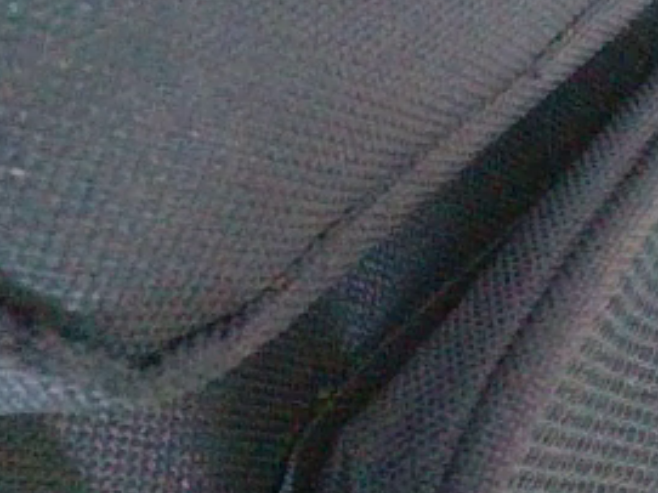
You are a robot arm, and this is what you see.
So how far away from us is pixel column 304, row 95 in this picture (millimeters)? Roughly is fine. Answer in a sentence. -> The distance from the camera to pixel column 304, row 95 comes out to 77 mm.
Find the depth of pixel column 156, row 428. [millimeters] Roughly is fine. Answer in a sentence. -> The camera is separated from pixel column 156, row 428 by 86 mm.
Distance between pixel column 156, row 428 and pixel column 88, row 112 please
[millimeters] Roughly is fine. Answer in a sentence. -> Pixel column 156, row 428 and pixel column 88, row 112 are 32 mm apart.
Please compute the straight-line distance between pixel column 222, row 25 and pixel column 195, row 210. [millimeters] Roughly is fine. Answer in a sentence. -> Going straight from pixel column 222, row 25 to pixel column 195, row 210 covers 14 mm.
